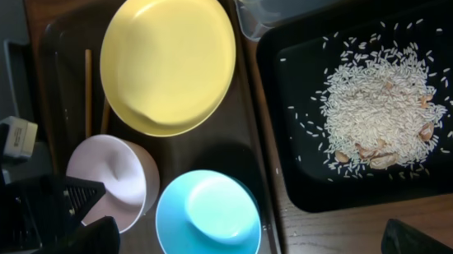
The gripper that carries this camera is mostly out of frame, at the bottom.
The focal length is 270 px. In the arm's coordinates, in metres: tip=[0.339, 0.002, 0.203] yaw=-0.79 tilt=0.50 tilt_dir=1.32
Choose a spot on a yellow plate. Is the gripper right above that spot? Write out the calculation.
Yellow plate: at (167, 59)
Spot straight below the gripper: (300, 174)
Offset right in the image ≈ -0.165 m
Offset up in the image ≈ 0.141 m
Image right, in the arm's axes = (cos(yaw), sin(yaw)) = (cos(-0.79), sin(-0.79)) = (0.704, -0.710)
Image up, in the arm's axes = (-sin(yaw), cos(yaw)) = (0.710, 0.704)
Move = offset right × image right + offset up × image up = -0.165 × (0.704, -0.710) + 0.141 × (0.710, 0.704) = (-0.016, 0.216) m
New position = tip + move = (0.339, 0.002) + (-0.016, 0.216) = (0.323, 0.218) m
Distance to move = √((-0.016)² + 0.216²) = 0.217 m
Lined up (within 0.02 m)? 0.217 ≥ 0.02, so no
